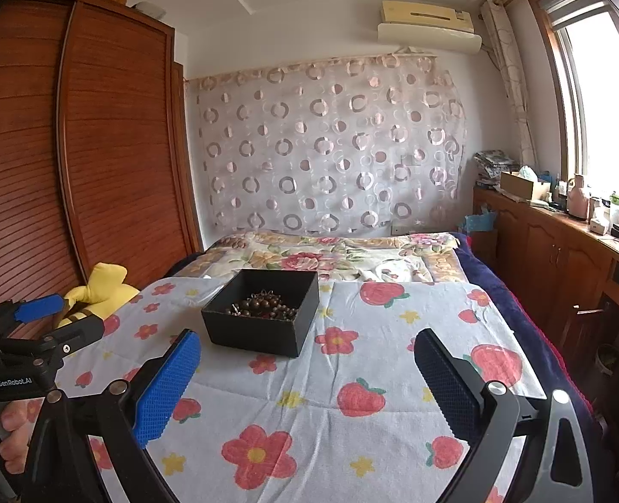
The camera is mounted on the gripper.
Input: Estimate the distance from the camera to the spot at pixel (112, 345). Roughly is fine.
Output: 318mm
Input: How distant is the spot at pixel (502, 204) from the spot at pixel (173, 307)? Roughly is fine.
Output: 1948mm
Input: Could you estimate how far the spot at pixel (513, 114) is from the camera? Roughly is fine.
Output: 1475mm
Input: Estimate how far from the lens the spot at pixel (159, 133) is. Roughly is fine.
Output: 1088mm
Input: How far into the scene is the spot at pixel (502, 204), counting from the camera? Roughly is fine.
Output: 1461mm
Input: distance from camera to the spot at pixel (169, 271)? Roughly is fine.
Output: 1201mm
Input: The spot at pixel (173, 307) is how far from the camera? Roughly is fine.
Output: 426mm
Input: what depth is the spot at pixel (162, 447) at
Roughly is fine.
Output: 173mm
